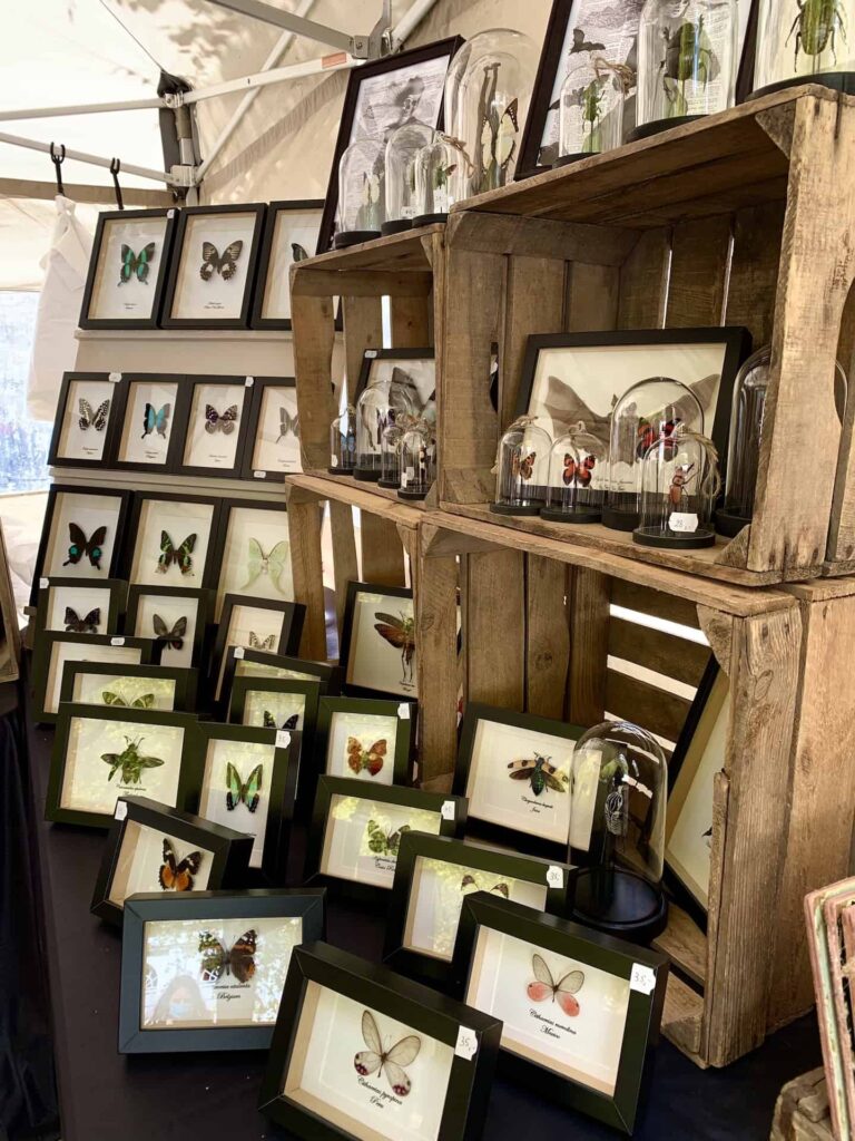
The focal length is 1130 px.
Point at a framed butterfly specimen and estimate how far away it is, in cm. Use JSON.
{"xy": [209, 965], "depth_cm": 94.9}
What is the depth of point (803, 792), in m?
0.873
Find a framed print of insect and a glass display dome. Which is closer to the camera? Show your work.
Framed print of insect: pixel (562, 1003), depth ≈ 87.9 cm
Glass display dome: pixel (619, 830), depth ≈ 110.7 cm
Depths: 87.9 < 110.7
Closer: framed print of insect
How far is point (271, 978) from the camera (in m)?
0.943
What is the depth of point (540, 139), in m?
1.069
